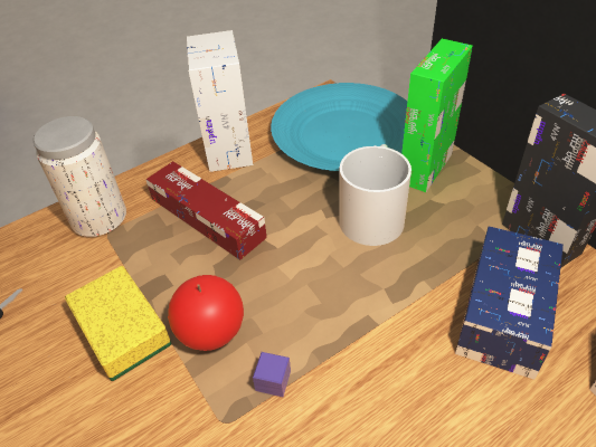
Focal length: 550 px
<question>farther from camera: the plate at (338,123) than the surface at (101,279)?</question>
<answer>Yes.</answer>
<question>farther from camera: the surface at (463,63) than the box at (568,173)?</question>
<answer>Yes.</answer>
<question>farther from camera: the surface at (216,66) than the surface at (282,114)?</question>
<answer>No.</answer>
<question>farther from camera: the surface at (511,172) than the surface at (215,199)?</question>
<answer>Yes.</answer>
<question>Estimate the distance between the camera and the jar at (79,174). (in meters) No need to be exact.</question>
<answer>Estimated at 0.64 m.</answer>
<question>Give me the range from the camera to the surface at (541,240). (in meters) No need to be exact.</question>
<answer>The depth is 0.60 m.</answer>
